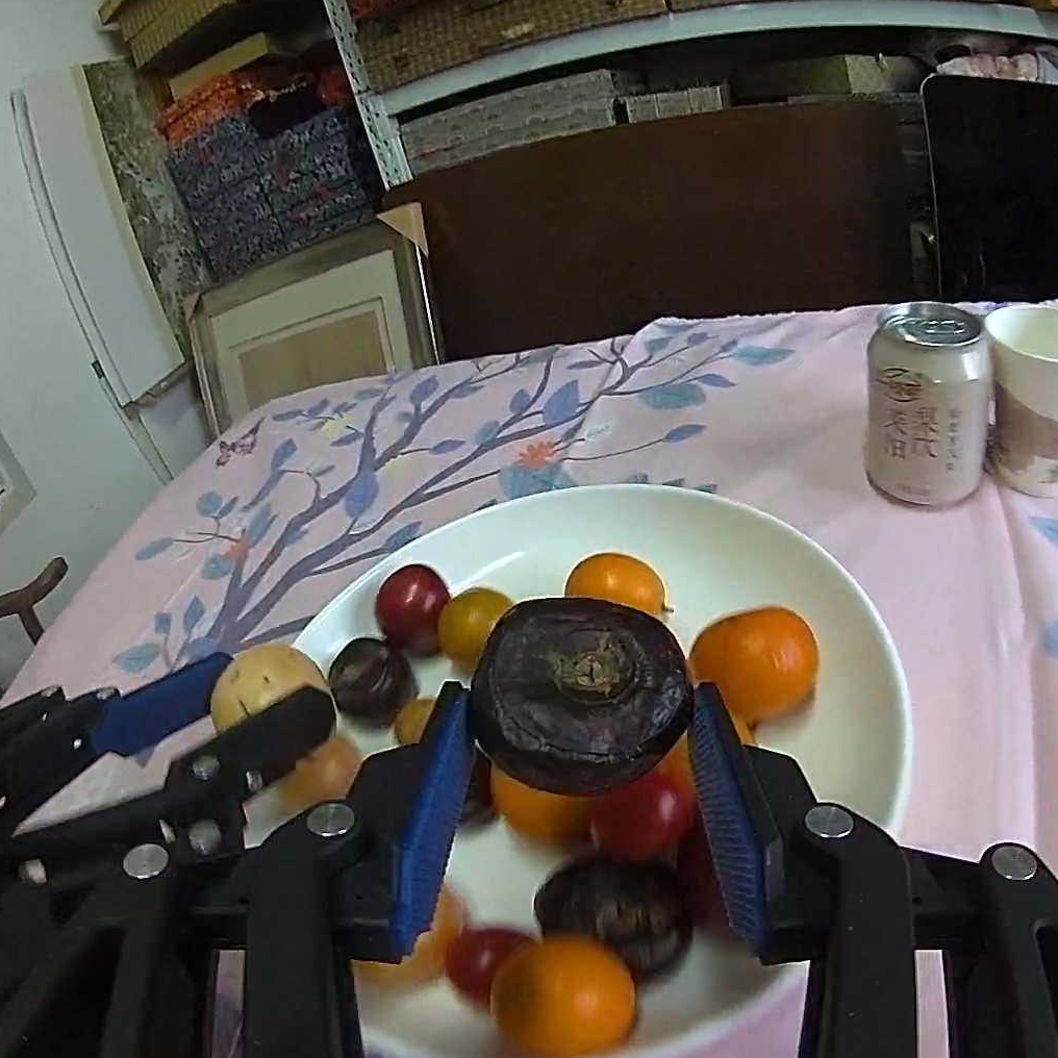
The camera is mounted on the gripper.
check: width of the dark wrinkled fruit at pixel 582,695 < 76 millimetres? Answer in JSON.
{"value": true}

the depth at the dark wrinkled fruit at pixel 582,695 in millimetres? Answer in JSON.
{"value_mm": 114}

